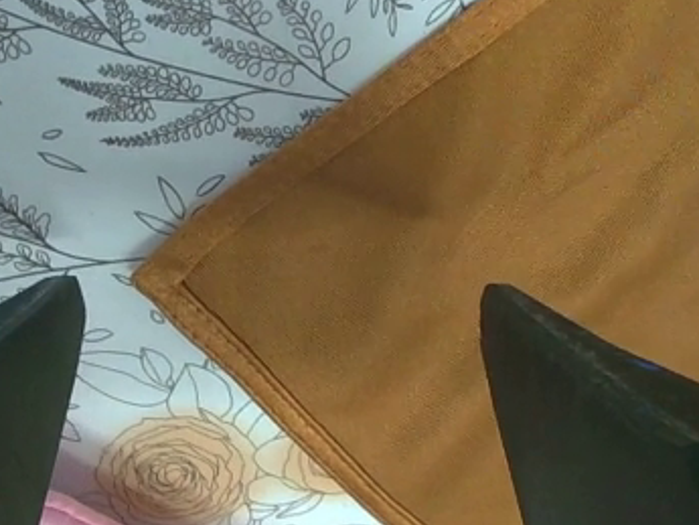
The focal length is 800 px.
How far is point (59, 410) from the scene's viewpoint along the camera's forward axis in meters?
0.14

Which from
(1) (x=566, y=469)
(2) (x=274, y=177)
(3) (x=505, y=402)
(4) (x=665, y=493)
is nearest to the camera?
(4) (x=665, y=493)

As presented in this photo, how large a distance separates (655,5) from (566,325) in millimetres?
73

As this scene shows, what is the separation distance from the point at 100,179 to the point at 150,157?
0.037 feet

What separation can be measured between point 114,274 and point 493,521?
0.411ft

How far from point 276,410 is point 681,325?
0.327 feet

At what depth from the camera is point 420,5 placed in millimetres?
147

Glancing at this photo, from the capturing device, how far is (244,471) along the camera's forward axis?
0.664 feet

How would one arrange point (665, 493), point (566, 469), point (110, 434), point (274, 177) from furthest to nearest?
point (110, 434)
point (274, 177)
point (566, 469)
point (665, 493)

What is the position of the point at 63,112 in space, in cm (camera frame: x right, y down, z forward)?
(-5.5, -2.9, 14.6)

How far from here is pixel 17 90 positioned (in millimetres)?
142

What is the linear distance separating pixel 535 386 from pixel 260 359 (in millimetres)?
78

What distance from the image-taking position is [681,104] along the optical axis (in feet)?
0.55

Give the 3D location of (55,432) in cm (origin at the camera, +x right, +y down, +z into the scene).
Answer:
(-5.0, 2.9, 13.4)

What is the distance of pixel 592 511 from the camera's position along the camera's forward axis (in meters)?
0.10

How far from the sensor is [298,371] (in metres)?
0.19

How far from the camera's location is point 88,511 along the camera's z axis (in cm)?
17.8

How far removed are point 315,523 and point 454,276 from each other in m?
0.08

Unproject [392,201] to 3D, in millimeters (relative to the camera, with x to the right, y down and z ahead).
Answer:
(9, -13, 168)

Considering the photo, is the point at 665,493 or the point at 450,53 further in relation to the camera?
the point at 450,53

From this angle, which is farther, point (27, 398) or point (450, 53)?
point (450, 53)

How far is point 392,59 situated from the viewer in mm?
152
